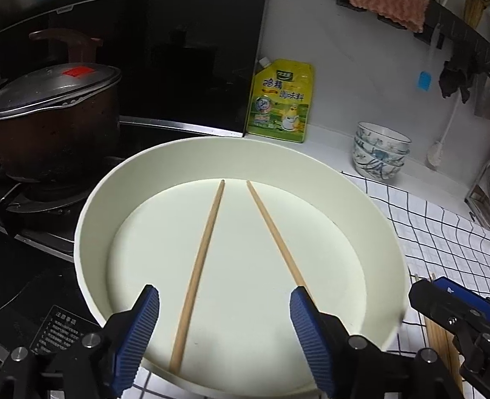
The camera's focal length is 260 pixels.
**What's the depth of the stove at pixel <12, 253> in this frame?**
The stove at pixel <12, 253> sits about 21.2 cm away.

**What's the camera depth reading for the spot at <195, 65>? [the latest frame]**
I'd say 45.0 cm.

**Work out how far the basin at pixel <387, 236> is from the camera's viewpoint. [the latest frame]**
23.5 cm from the camera.

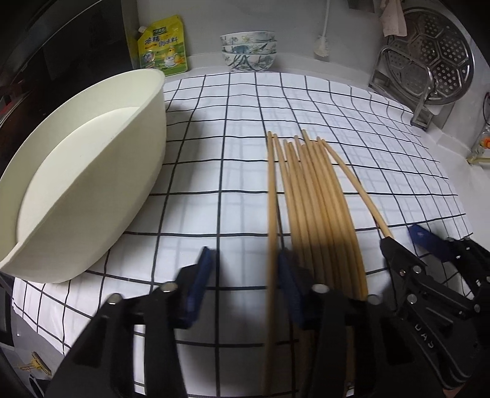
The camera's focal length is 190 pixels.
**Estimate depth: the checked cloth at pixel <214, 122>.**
21.7 cm.

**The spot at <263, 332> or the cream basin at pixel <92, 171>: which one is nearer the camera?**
Pretty sure it's the cream basin at pixel <92, 171>.

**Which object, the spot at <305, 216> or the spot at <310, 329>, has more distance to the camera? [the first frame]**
The spot at <305, 216>.

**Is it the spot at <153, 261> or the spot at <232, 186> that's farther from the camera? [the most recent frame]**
The spot at <232, 186>, it's more distant.

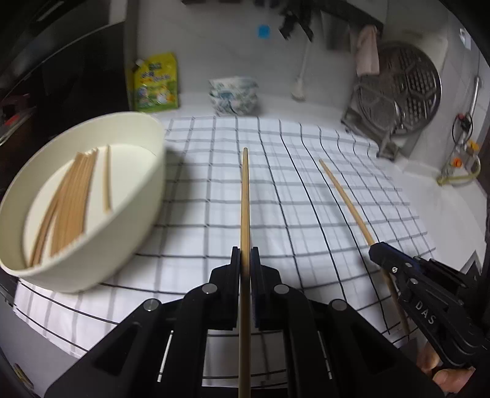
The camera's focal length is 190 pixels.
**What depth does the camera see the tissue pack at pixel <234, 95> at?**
Depth: 35.9 cm.

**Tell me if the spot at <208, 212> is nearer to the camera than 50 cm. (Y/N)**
Y

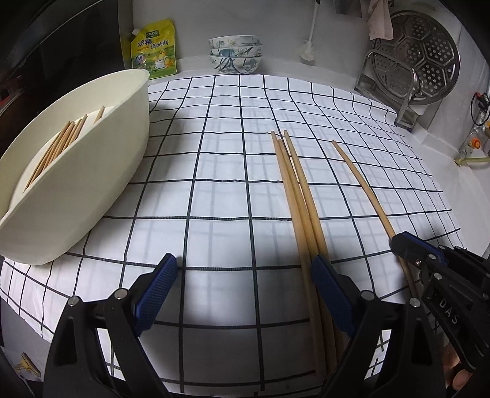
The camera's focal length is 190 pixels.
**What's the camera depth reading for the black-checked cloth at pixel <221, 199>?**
It's roughly 15.2 cm from the lens.

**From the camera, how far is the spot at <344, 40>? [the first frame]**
Maybe 44.8 cm.

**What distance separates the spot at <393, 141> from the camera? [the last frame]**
25.5 cm.

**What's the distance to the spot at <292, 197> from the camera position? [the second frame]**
I'd estimate 15.4 cm.

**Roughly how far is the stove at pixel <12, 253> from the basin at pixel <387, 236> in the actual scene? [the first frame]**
Just about 42.1 cm.

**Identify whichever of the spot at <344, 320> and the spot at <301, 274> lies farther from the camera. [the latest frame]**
Probably the spot at <301, 274>.

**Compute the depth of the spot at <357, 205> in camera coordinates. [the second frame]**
I'd estimate 15.4 cm.

